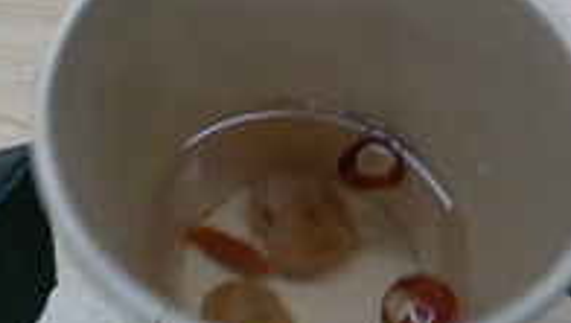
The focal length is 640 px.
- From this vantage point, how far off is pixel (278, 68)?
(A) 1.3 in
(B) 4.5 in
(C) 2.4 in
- (B) 4.5 in
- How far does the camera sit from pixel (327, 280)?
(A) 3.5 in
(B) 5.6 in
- (B) 5.6 in
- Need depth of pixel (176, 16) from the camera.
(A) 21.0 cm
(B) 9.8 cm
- (B) 9.8 cm
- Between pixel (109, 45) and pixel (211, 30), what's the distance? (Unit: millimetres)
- 19 mm
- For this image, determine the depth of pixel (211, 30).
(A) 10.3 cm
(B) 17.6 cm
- (A) 10.3 cm
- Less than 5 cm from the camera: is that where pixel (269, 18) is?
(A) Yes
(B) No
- (B) No
